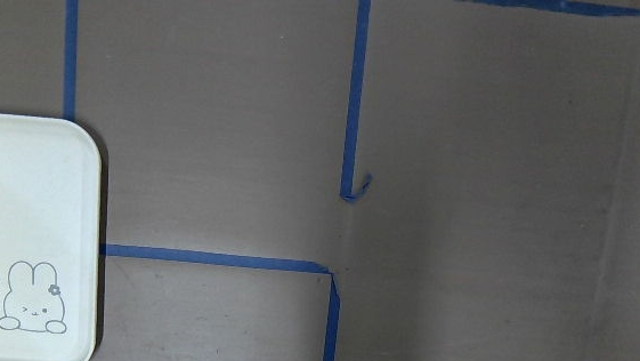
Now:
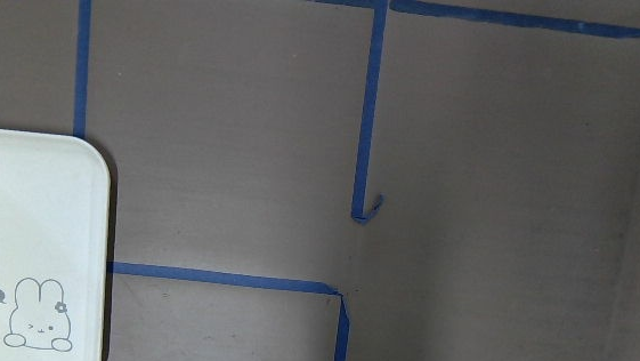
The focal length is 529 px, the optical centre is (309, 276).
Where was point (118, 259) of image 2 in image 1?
[110, 241]
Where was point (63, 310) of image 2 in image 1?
[56, 292]
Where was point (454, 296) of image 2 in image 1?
[442, 273]
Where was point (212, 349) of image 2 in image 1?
[205, 328]
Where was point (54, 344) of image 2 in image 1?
[48, 326]
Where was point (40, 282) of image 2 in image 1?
[33, 265]
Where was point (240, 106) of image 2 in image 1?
[228, 88]
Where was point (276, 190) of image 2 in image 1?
[266, 170]
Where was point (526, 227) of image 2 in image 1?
[512, 205]
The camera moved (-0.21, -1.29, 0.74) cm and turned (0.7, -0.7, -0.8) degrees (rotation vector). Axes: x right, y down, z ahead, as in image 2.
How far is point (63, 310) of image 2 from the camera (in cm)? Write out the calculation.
Same point in image 1: (56, 292)
Lens distortion: small
With the camera's turn undone = (56, 292) rotated by (-0.7, 0.7, 0.8) degrees = (64, 295)
Parallax in y = 295 - 310 = -15 px
Pixels from centre = 295 - 276 = 19 px
Depth = (focal length * move down - pixels from centre * move ahead) / parallax = (529 * (-1.29) - 19 * 0.74) / (-15) = (-682.41 - 14.06) / (-15) = -696.47 / (-15) = 46.4 cm
